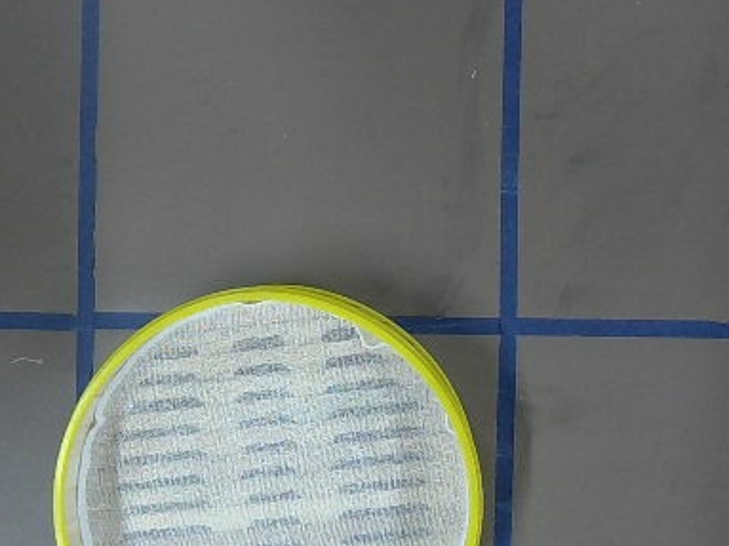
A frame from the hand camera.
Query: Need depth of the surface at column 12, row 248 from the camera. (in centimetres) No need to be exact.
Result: Around 52cm
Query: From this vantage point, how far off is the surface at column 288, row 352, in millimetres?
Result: Around 478mm
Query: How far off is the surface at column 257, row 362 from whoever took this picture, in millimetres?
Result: Around 480mm
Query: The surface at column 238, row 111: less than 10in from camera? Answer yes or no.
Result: No
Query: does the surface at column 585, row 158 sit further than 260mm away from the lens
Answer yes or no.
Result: Yes
